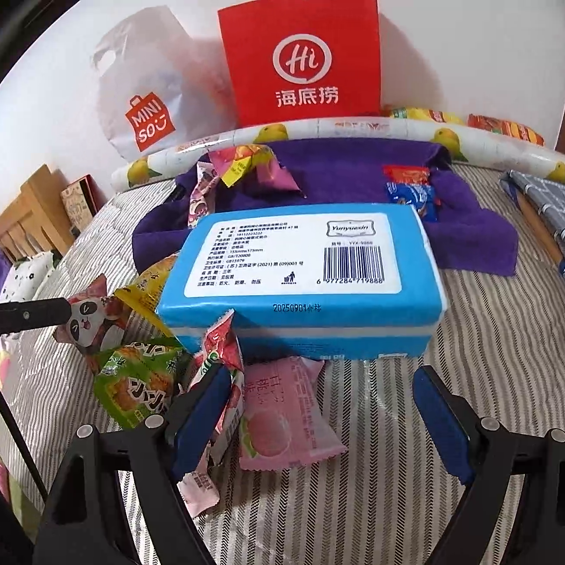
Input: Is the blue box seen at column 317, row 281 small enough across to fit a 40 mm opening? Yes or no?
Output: no
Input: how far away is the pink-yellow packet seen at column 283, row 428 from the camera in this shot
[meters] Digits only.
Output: 0.120
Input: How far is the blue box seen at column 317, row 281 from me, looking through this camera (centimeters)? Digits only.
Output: 13.0
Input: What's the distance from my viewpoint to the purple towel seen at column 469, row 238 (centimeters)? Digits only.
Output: 18.6
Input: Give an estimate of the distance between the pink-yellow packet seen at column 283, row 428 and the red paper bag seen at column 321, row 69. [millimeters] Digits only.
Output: 422
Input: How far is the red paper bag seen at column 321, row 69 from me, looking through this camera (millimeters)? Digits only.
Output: 282
